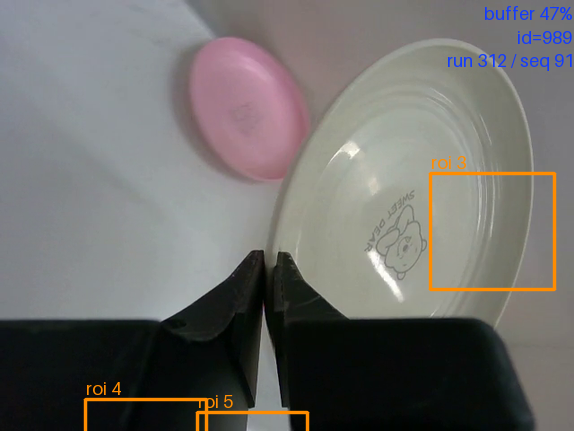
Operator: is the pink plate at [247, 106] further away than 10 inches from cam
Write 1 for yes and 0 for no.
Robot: 1
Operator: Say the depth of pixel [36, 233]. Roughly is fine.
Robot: 12 inches
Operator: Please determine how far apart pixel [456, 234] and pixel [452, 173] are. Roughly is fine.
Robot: 2 inches
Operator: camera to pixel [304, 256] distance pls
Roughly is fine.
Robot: 6 inches
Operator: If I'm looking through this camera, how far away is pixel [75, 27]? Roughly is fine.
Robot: 14 inches
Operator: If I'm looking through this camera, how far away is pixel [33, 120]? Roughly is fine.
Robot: 12 inches
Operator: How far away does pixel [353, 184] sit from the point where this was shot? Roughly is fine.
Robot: 7 inches
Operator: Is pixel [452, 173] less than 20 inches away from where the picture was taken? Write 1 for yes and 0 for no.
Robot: 1
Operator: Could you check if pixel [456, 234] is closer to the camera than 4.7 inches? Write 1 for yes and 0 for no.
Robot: 0
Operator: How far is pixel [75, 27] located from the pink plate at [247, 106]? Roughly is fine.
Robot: 8 inches
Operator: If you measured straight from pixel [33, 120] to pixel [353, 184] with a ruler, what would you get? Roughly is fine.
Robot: 12 inches
